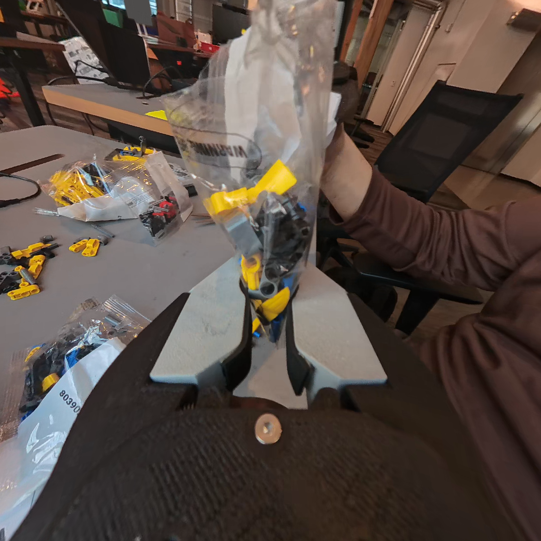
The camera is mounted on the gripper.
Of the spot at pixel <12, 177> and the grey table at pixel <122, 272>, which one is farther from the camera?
spot at pixel <12, 177>
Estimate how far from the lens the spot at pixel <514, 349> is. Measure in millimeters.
242
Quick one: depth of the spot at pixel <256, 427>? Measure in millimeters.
51
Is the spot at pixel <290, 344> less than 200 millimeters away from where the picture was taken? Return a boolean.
true
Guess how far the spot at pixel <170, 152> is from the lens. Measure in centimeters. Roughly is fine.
67
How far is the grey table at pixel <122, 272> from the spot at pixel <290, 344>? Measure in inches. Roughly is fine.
12
